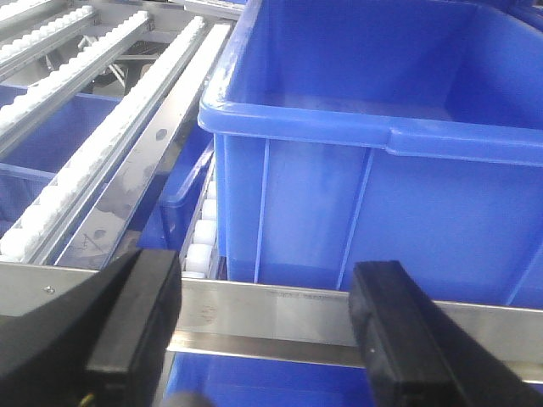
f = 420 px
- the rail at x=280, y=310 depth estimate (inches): 14
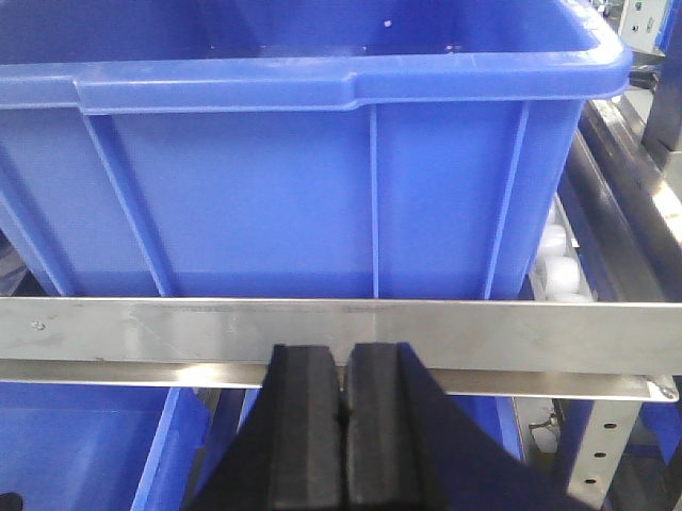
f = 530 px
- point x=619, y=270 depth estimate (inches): 16
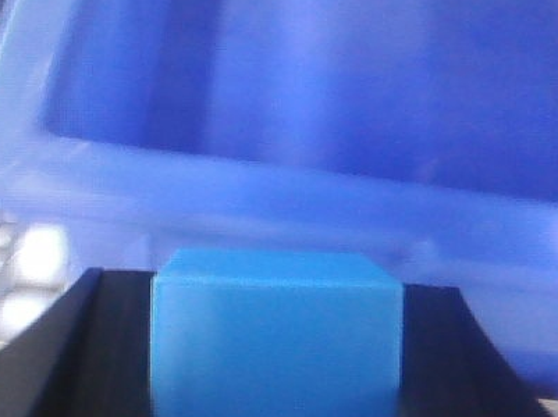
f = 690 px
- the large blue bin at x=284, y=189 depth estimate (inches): 7
